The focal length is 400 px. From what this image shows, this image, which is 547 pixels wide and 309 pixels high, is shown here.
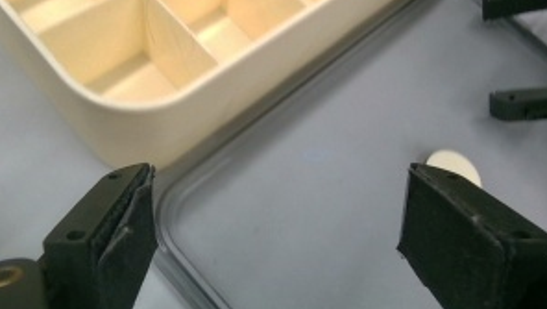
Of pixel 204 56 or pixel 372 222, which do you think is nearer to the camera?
pixel 204 56

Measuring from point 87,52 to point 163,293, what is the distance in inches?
4.48

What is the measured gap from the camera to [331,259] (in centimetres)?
19.6

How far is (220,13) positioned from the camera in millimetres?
236

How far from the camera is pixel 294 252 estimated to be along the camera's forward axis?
192mm

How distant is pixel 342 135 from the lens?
22.8cm

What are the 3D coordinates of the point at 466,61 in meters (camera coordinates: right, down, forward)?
(0.130, -0.062, 0.283)

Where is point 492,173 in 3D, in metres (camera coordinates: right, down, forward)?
(0.130, 0.011, 0.248)

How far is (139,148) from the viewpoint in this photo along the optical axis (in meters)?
0.15

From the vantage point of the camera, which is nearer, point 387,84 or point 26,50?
point 26,50

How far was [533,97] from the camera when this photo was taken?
0.23 meters

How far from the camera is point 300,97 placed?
231 millimetres

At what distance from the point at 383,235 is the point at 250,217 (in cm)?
7.1

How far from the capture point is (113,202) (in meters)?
0.08

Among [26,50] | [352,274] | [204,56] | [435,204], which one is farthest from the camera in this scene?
[352,274]

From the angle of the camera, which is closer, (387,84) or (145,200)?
(145,200)

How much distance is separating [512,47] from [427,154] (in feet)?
0.42

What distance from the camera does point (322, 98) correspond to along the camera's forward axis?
235mm

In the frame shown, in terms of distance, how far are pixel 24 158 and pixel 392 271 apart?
184 mm

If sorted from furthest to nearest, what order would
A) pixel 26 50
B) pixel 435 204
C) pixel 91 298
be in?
pixel 26 50
pixel 435 204
pixel 91 298

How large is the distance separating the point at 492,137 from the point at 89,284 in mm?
259

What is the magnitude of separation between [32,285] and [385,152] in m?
0.20

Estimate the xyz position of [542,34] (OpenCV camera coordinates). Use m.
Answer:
(0.194, -0.087, 0.308)
